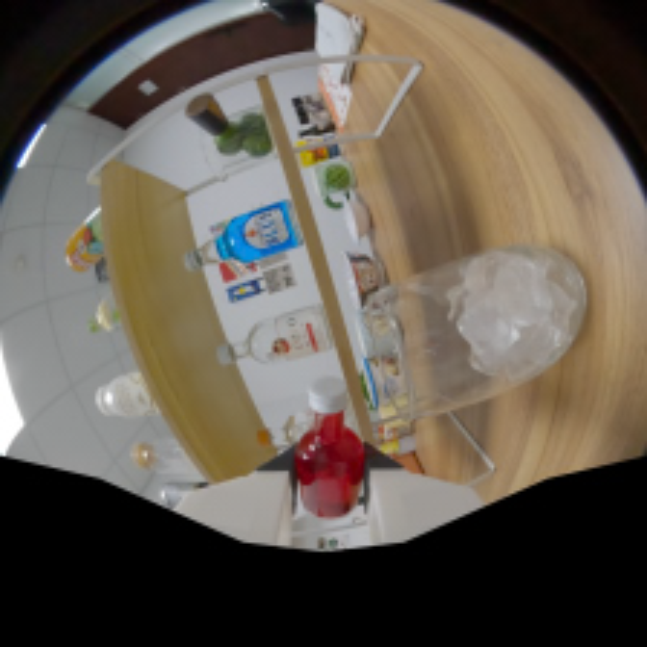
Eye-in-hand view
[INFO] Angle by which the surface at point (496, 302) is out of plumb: 3 deg
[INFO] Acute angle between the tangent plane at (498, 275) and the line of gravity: 5 deg
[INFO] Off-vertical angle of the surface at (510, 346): 5 deg
